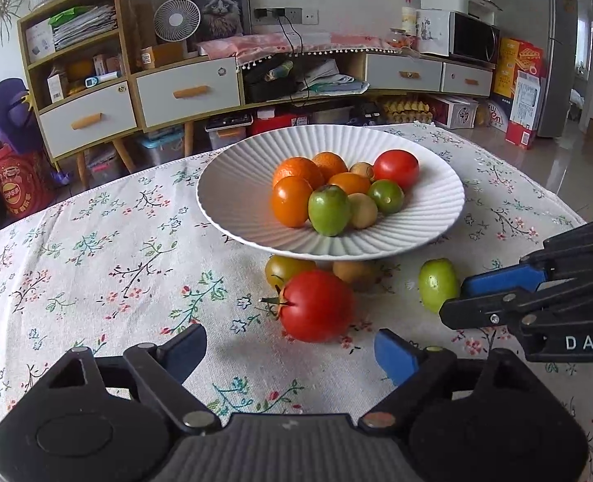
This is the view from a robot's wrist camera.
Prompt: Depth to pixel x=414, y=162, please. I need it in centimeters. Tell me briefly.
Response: From the viewpoint of this photo, pixel x=414, y=162 is 22.8cm away.

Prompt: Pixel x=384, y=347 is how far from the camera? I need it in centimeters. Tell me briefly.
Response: The estimated depth of pixel x=384, y=347 from the camera is 12.4cm.

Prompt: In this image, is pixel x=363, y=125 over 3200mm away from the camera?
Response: no

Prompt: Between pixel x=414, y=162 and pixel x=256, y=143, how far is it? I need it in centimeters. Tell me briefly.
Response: The segment joining pixel x=256, y=143 and pixel x=414, y=162 has a length of 15.4cm.

